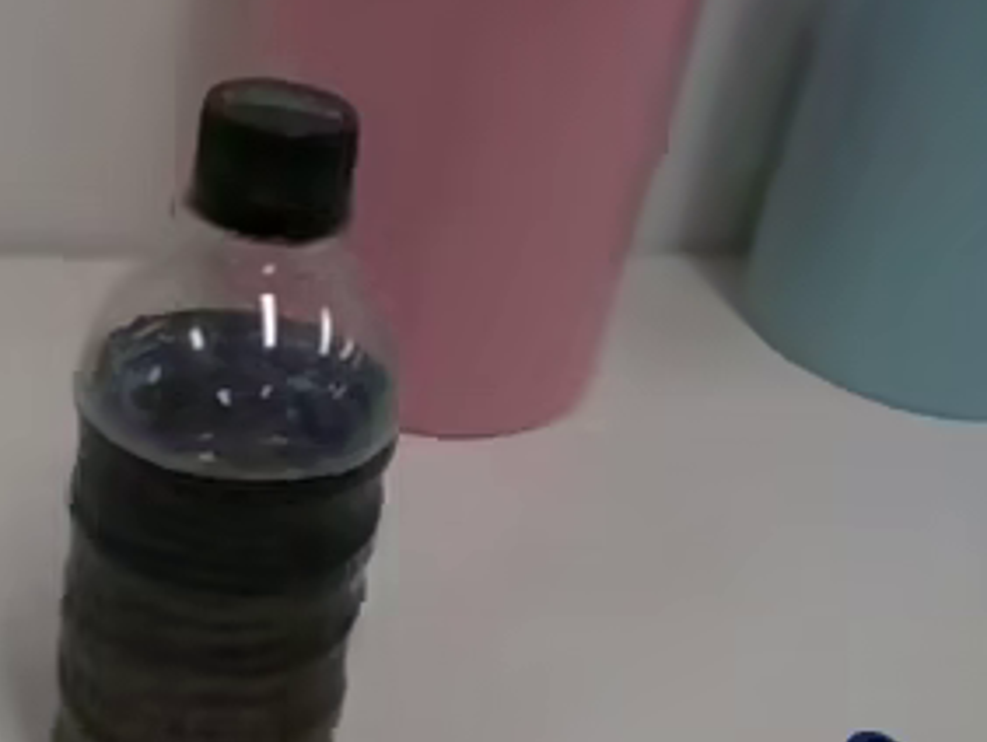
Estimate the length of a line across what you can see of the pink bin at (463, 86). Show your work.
Actual size ≈ 13.9 cm
Edge pixels: (271, 56), (665, 118)
Size in the image = √((665 - 271)² + (118 - 56)²) = 399 px
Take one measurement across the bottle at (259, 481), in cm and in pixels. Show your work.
Actual size ≈ 6.3 cm
Edge pixels: (75, 469), (379, 489)
Size in the image = √((379 - 75)² + (489 - 469)²) = 305 px
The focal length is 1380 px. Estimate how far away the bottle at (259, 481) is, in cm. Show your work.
Distance from the camera = focal length · actual size / size in the image = 1380 · 6.3 / 305 = 28.5 cm
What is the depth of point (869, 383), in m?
0.591
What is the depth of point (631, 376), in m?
0.582
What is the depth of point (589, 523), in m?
0.482
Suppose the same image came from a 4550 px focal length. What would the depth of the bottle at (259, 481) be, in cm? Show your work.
Distance from the camera = focal length · actual size / size in the image = 4550 · 6.3 / 305 = 94.0 cm
